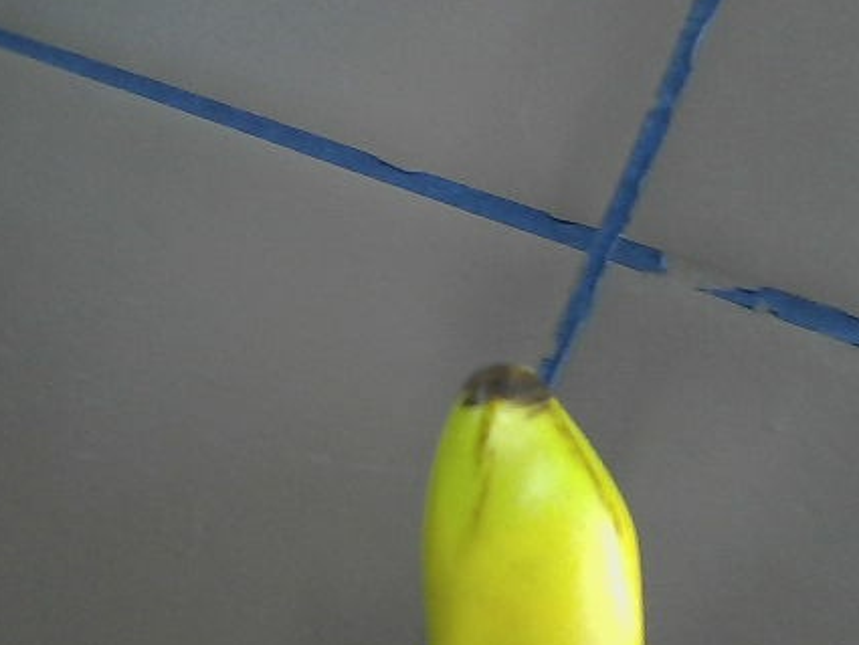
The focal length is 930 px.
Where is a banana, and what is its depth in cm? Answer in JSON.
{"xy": [532, 579], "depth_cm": 11.3}
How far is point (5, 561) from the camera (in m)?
0.441
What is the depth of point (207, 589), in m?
0.394
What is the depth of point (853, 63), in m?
0.343
